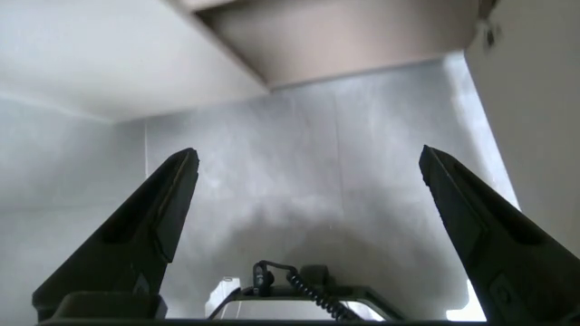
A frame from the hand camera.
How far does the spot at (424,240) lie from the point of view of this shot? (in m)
~0.632 metres
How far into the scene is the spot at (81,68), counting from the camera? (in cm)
~46.2 centimetres
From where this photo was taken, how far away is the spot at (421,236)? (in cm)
~63.4 centimetres
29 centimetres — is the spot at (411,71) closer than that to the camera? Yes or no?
no
